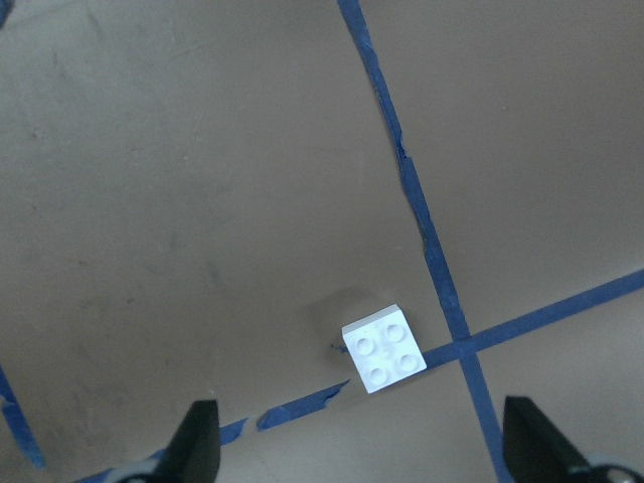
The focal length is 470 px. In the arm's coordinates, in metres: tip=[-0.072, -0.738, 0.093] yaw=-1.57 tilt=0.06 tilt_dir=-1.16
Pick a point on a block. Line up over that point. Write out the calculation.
Block: pixel (380, 342)
Going straight down, the gripper lands at: (338, 340)
Offset right in the picture ≈ 0.019 m
Offset up in the picture ≈ 0.005 m
Picture right, in the arm's axes = (cos(yaw), sin(yaw)) = (cos(-1.57), sin(-1.57)) = (0.001, -1.000)
Picture up, in the arm's axes = (-sin(yaw), cos(yaw)) = (1.000, 0.001)
Move = offset right · picture right + offset up · picture up = 0.019 · (0.001, -1.000) + 0.005 · (1.000, 0.001) = (0.005, -0.019) m
Target = tip + move = (-0.072, -0.738) + (0.005, -0.019) = (-0.067, -0.757) m
Distance to move = √(0.005² + (-0.019)²) = 0.01965 m
Lined up already (within 0.02 m)? 0.01965 < 0.02, so yes
